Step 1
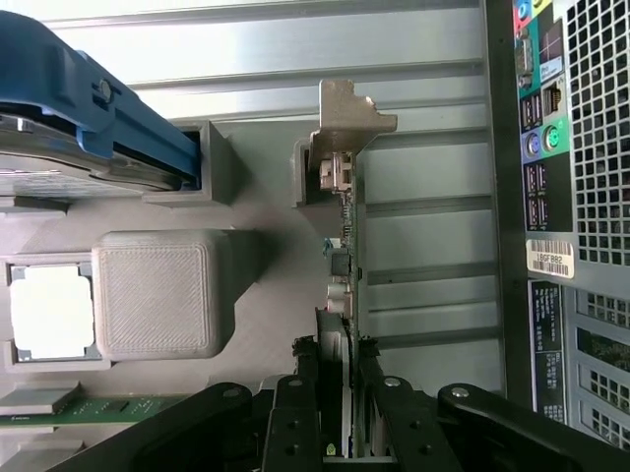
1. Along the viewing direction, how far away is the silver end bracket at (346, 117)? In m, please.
0.099m
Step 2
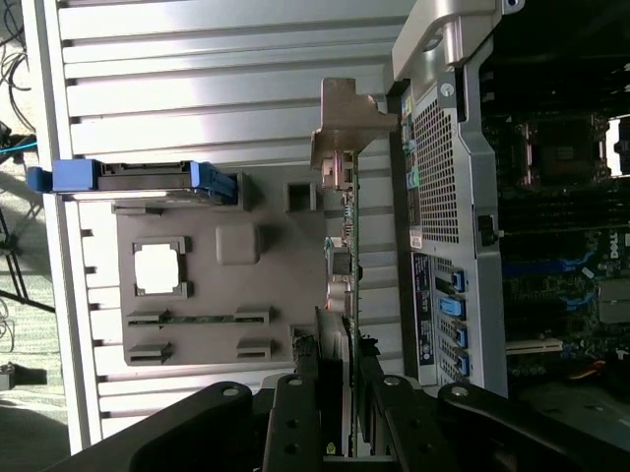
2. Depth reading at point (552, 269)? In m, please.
0.398m
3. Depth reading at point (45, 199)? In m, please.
0.408m
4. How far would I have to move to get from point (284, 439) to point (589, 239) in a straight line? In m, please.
0.436m
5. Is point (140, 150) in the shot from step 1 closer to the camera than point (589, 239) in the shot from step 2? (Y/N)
Y
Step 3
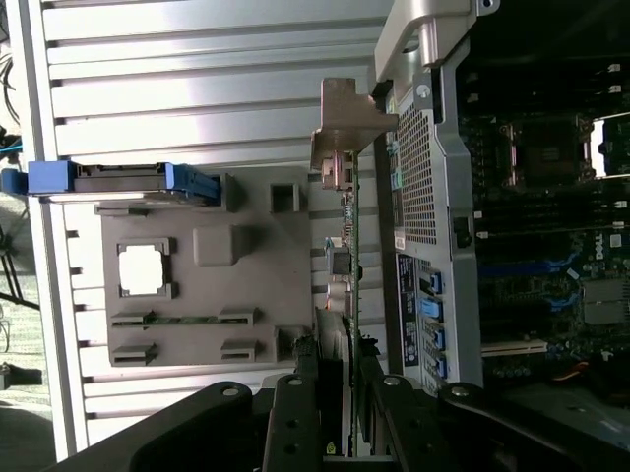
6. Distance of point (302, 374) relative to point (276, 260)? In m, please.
0.298m
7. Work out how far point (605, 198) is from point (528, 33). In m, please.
0.191m
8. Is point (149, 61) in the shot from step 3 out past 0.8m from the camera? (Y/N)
N
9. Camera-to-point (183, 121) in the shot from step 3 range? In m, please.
0.409m
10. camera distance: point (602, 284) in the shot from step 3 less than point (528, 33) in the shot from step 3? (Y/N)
N
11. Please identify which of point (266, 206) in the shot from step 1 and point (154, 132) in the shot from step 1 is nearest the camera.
point (154, 132) in the shot from step 1
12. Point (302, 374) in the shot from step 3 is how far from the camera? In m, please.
0.116m
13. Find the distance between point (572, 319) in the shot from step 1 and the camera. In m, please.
0.209m
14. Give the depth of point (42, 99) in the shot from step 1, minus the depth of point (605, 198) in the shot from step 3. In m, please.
-0.324m
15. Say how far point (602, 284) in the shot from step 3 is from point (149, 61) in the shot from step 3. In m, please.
0.531m
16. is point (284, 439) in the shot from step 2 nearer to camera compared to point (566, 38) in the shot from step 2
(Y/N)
Y
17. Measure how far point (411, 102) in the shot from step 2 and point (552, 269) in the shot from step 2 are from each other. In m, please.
0.226m
